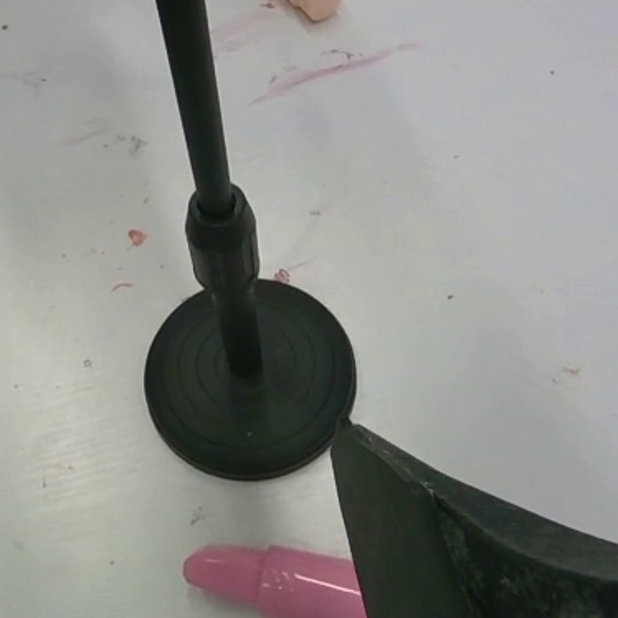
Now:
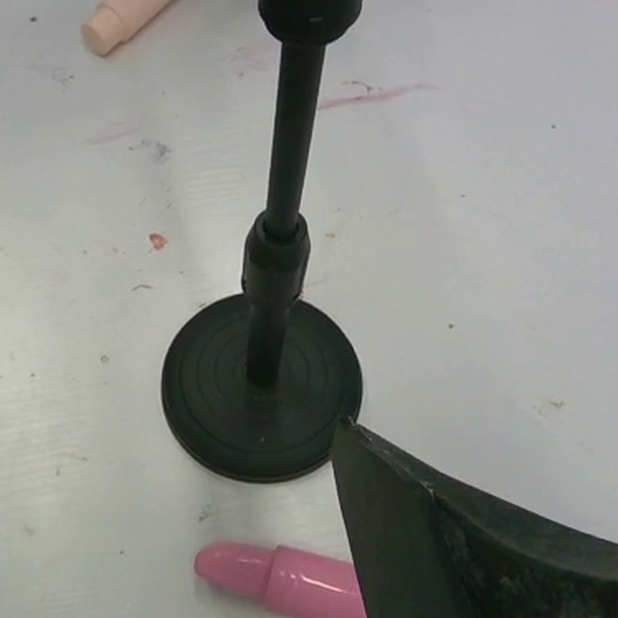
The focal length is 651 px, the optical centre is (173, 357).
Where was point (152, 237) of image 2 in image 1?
[131, 233]
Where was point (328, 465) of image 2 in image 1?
[324, 460]
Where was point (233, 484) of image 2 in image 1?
[224, 484]
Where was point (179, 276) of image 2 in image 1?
[159, 271]
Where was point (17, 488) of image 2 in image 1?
[4, 503]
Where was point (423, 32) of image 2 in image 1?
out of view
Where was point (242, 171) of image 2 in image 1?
hidden
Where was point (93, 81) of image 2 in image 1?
[65, 82]
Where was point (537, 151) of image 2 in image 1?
[535, 100]
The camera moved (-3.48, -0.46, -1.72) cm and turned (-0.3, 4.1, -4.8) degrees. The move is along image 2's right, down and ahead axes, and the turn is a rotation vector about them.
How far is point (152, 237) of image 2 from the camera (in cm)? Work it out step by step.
In image 1: (131, 233)
Lens distortion: small
With the camera's turn undone = (131, 233) rotated by (0.3, -4.1, 4.8) degrees = (95, 224)
Disparity in x = 95 − 152 = -57 px
Pixels from centre = 95 − 173 = -78 px
Depth = (focal length × move right − pixels from centre × move ahead) / disparity = (651 × (-3.48) − (-78) × (-1.72)) / (-57) = (-2265.48 − 134.16) / (-57) = -2399.64 / (-57) = 42.1 cm
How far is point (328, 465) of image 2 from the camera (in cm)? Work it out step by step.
In image 1: (324, 460)
Lens distortion: small
With the camera's turn undone = (324, 460) rotated by (0.3, -4.1, 4.8) degrees = (267, 465)
Disparity in x = 267 − 328 = -61 px
Pixels from centre = 267 − 173 = 94 px
Depth = (focal length × move right − pixels from centre × move ahead) / disparity = (651 × (-3.48) − 94 × (-1.72)) / (-61) = (-2265.48 − (-161.68)) / (-61) = -2103.8 / (-61) = 34.5 cm
